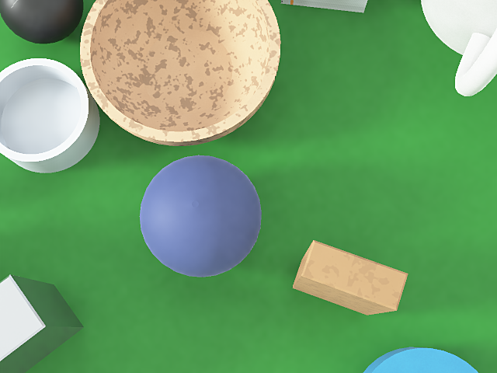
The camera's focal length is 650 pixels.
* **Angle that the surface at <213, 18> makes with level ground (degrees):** 39
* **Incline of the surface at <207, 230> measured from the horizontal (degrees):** 23
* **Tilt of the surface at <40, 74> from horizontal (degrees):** 89
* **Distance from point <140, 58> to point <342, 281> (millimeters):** 170
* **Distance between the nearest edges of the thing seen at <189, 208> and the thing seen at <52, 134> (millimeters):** 46
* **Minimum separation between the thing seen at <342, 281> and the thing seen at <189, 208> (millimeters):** 23
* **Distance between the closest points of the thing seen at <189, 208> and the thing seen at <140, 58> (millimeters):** 7
